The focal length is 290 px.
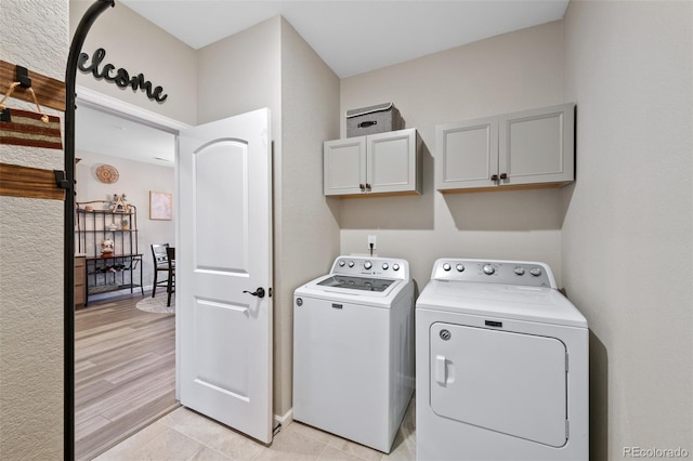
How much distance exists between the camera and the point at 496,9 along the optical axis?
185 centimetres

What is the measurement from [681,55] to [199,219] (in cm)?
232

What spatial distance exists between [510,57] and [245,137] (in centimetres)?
193

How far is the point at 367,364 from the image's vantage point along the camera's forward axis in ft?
5.68

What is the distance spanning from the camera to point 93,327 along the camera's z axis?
3.66 m

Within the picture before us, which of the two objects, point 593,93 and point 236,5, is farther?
point 236,5

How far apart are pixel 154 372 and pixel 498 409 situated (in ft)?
9.13

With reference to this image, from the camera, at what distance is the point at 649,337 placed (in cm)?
93

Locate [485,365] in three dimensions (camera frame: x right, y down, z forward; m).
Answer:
(0.66, 0.64, 1.39)

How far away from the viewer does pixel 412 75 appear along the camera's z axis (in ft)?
7.84

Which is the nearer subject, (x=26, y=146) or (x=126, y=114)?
(x=26, y=146)

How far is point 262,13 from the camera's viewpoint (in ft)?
6.22

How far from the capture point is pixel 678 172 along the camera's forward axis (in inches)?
31.7

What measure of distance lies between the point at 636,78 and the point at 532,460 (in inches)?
63.1

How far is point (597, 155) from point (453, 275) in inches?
41.6

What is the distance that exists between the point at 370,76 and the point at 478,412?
2.55m

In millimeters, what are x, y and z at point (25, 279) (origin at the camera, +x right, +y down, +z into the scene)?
(-907, 139, 823)

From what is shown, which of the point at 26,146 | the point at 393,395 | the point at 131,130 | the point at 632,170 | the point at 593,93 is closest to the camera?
the point at 26,146

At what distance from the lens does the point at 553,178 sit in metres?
1.70

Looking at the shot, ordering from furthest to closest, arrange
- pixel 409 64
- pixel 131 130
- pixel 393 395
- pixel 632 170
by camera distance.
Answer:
pixel 131 130
pixel 409 64
pixel 393 395
pixel 632 170

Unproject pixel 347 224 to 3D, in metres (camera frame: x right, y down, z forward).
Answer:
(0.00, -0.05, 2.64)

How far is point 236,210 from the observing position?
1.87 meters

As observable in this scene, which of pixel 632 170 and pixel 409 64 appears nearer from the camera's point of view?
pixel 632 170
